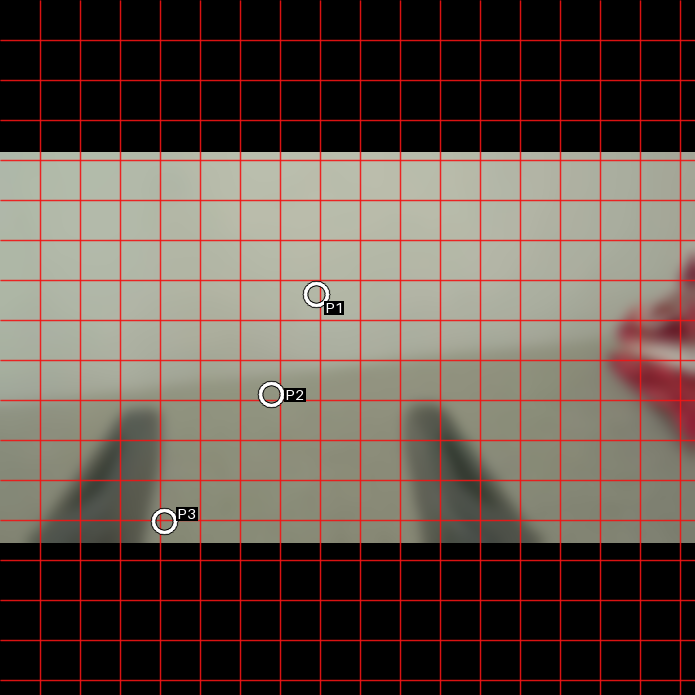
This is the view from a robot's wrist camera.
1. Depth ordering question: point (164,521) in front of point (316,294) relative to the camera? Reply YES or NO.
YES
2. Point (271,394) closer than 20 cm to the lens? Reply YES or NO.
NO
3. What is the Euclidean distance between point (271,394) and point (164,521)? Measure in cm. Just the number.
15.8
